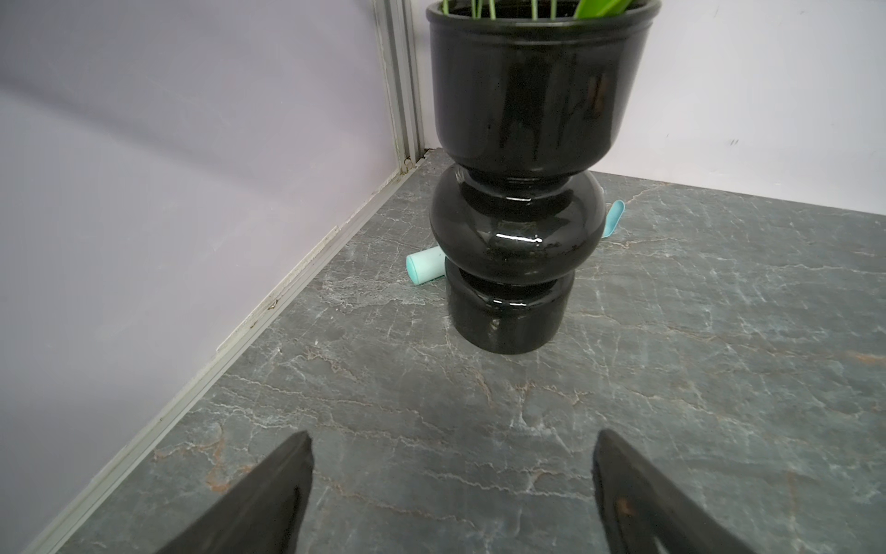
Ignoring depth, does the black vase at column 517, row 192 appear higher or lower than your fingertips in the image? higher
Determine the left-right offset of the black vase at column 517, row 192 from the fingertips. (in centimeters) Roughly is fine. 4 cm to the right
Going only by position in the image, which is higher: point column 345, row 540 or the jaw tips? the jaw tips
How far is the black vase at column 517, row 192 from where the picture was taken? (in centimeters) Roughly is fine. 16 cm
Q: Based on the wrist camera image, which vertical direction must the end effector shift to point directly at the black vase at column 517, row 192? up
